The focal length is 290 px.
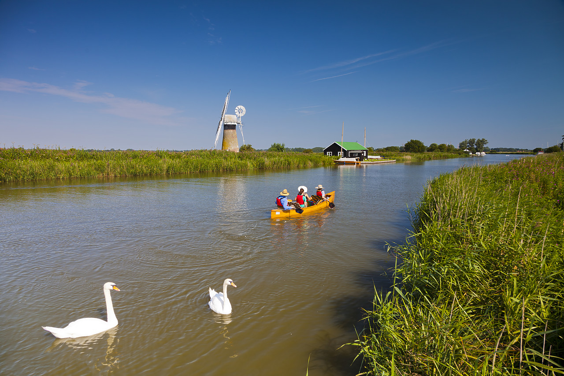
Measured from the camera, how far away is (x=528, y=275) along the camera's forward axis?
142 inches

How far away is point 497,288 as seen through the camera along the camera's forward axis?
3.94 m

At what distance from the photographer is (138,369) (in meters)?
3.95

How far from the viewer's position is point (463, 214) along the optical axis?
6438mm

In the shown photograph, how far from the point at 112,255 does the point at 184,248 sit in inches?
75.4

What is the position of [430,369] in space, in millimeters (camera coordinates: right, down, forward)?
(1516, 1851, 2920)

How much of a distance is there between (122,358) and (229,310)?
5.64ft

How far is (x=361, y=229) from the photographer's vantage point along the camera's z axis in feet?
35.2

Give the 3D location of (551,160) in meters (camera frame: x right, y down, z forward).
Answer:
(13.39, -1.38, 14.22)

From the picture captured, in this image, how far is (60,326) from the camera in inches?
192

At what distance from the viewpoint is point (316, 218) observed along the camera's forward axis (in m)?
12.6

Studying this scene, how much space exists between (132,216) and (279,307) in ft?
30.3

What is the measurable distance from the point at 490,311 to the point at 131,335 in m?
5.24

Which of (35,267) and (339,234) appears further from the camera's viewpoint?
(339,234)

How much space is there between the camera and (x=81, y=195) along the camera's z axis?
16.5 meters

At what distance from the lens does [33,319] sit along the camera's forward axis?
5.00 meters

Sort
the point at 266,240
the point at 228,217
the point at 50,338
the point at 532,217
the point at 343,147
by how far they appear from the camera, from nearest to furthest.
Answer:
the point at 50,338 < the point at 532,217 < the point at 266,240 < the point at 228,217 < the point at 343,147

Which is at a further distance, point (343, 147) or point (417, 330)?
point (343, 147)

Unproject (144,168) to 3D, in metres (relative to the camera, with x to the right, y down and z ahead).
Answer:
(-13.01, -1.88, 27.06)

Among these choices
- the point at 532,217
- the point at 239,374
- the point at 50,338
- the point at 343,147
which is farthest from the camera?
the point at 343,147

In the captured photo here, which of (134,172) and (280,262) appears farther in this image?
(134,172)

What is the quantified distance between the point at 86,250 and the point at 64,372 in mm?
5210

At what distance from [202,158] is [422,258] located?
30.8 metres
